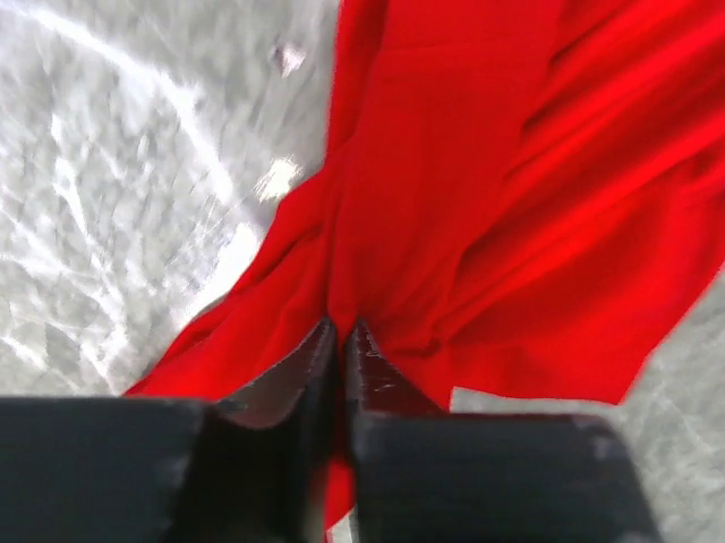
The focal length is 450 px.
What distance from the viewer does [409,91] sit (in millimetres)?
151

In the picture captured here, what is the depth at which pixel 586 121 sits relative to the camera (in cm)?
16.0

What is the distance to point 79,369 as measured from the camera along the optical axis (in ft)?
0.61

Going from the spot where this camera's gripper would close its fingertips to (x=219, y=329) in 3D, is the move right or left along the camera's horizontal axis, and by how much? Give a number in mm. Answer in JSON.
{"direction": "left", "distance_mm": 49}

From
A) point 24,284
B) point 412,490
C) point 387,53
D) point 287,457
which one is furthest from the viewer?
point 24,284

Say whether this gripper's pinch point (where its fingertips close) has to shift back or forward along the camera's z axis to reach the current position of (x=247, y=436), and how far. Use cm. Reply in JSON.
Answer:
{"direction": "back", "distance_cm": 10.7}

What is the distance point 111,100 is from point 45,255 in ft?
0.22

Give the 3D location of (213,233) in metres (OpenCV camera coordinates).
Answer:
(-0.058, -0.016, 0.174)

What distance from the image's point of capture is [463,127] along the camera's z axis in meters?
0.15

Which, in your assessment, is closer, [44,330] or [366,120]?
[366,120]

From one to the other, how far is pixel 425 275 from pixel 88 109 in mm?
136

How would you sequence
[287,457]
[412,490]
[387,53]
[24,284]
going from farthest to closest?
1. [24,284]
2. [387,53]
3. [287,457]
4. [412,490]

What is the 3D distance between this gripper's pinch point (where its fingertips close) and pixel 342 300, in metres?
0.01

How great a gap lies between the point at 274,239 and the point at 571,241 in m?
0.12

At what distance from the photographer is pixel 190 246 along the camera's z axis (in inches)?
6.87

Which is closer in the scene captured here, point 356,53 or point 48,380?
point 356,53

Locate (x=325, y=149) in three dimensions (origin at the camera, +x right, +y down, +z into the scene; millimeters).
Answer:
(-13, -47, 166)

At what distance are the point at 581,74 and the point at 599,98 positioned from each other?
11 mm

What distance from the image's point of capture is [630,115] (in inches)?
6.35

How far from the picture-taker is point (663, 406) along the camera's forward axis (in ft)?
0.69

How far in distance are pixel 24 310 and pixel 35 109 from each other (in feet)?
0.26

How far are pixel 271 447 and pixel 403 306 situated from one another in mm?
120

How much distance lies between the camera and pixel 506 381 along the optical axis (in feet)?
0.61

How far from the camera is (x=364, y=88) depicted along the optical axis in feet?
0.51

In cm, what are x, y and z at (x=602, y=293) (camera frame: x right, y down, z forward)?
(9.4, 0.7, 17.2)

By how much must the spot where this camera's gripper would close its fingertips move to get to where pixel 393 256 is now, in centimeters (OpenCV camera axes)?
(1.8, -2.4, 1.0)
